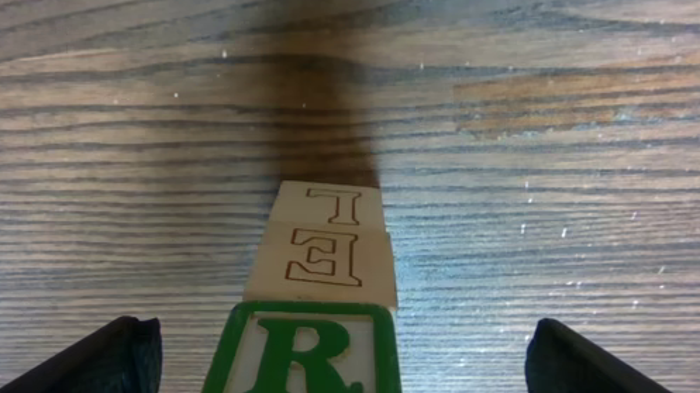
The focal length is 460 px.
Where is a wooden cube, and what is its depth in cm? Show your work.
Position in the image: (304, 371)
Edges: (210, 368), (397, 368)
Size in the image = 397 - 210 = 187 px
Real size: about 3.0 cm
Depth = focal length * real size / size in the image = 460 * 3.0 / 187 = 7.4 cm
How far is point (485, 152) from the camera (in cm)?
13.5
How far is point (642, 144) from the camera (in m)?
0.131
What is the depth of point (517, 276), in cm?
15.1
